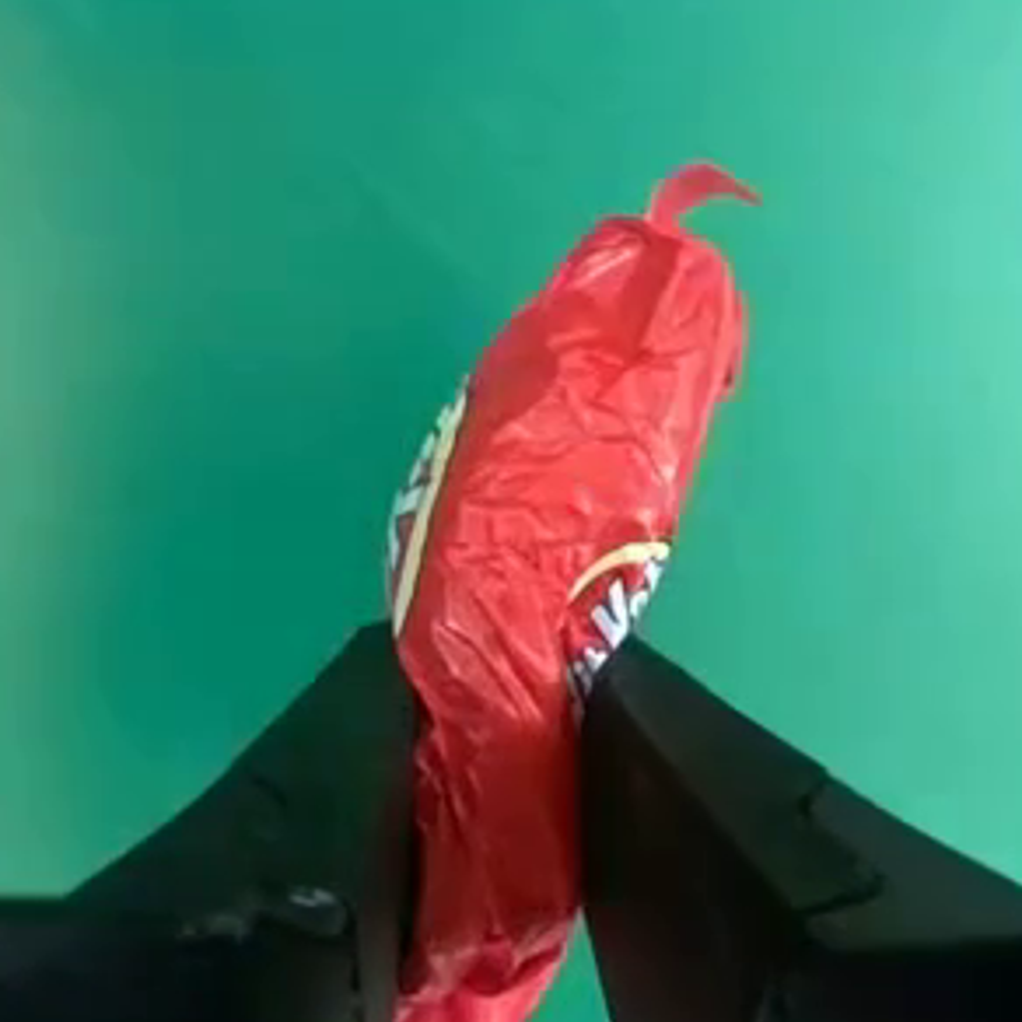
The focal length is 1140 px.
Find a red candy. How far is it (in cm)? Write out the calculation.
Pixel: (526, 575)
Opposite edges: (389, 585), (611, 651)
Size in the image = √((611 - 389)² + (651 - 585)²) = 232 px
Actual size ≈ 1.9 cm
Distance = focal length · actual size / size in the image = 1140 · 1.9 / 232 = 9.3 cm
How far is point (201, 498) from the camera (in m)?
0.14
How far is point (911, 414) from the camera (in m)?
0.16
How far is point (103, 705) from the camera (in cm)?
14.3
